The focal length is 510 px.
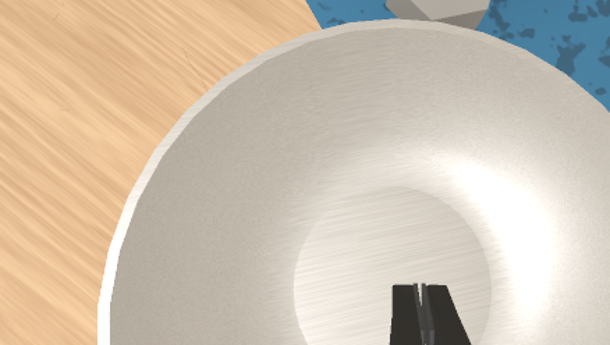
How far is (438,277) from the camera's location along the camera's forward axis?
183 millimetres

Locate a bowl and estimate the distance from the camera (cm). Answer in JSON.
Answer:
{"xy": [373, 203], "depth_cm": 18.9}

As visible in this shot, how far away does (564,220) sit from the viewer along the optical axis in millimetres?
170

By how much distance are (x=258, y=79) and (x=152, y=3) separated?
8.1 cm

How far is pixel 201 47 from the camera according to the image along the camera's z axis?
0.208m

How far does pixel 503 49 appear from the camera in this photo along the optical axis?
153mm

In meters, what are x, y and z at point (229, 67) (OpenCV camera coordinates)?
(-0.030, -0.042, 0.205)

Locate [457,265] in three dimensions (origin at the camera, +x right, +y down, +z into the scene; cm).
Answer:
(5.5, 3.3, 18.3)

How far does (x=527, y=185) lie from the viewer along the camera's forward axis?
0.576 feet

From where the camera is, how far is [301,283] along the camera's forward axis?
0.186m

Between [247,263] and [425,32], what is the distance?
98 mm

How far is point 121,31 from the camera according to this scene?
211 mm

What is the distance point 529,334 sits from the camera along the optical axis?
175 millimetres
